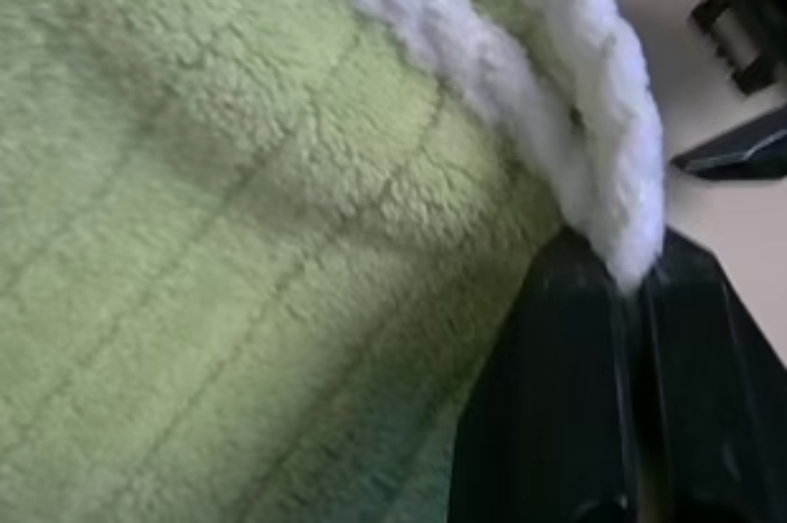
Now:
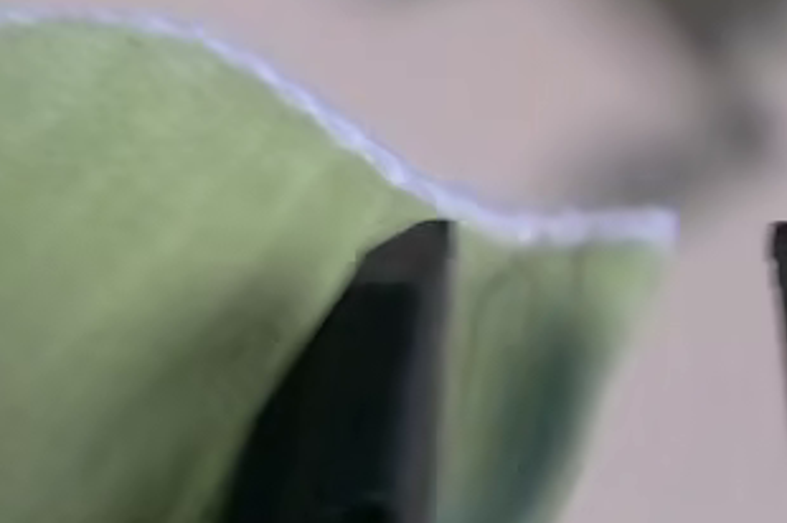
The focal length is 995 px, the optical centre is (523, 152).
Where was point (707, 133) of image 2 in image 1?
hidden
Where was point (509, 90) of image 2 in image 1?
hidden
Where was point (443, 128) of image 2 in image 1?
hidden
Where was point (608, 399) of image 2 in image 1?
hidden
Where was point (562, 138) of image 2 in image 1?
hidden
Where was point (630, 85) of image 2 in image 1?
hidden
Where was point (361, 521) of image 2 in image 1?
on the gripper
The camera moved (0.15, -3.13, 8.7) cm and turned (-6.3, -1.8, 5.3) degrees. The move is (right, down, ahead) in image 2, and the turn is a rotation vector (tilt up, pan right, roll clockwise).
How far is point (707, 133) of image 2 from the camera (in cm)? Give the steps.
In image 1: hidden, so can't triangulate
Depth ≈ 26.1 cm
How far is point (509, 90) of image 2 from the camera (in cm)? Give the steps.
In image 1: hidden, so can't triangulate
Depth ≈ 23.9 cm
